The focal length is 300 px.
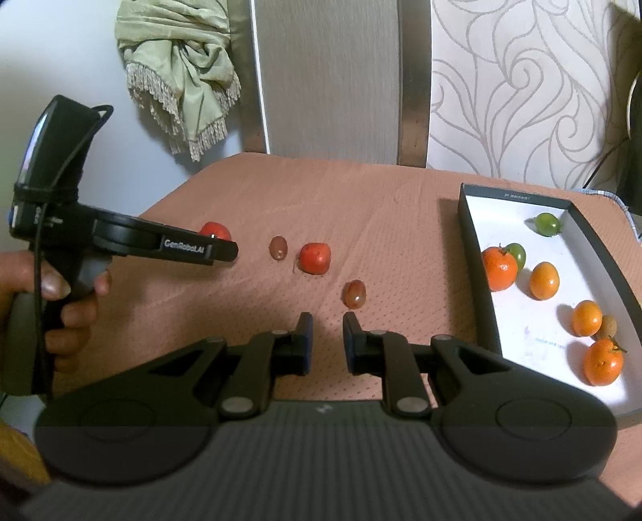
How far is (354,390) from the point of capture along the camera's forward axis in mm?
182

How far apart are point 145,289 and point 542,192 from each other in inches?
24.01

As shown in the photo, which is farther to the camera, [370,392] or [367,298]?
[367,298]

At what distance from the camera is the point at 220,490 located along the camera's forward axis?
0.104ft

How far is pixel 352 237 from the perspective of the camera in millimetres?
327

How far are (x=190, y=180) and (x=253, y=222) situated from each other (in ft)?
0.768

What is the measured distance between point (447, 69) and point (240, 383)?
0.600m

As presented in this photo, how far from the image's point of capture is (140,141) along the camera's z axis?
530mm

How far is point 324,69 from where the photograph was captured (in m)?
0.485

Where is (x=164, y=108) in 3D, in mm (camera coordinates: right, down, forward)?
(-280, -242, 423)

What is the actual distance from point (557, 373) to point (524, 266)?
0.133 meters

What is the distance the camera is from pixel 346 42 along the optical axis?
44.2 centimetres

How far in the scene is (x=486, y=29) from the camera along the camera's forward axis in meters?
0.384

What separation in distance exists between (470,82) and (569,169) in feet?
0.974

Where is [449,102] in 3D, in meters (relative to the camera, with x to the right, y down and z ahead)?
(0.243, -0.283, 0.499)

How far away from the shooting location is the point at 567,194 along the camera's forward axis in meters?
0.419

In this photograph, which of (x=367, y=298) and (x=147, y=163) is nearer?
(x=367, y=298)

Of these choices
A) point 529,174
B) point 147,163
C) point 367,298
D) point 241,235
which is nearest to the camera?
point 367,298

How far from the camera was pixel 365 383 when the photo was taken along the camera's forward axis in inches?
7.34

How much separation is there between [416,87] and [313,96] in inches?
7.74

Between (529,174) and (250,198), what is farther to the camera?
(529,174)

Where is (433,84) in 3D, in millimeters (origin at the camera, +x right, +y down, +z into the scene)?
(208, -315, 488)

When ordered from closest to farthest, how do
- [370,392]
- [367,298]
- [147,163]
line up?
[370,392] < [367,298] < [147,163]
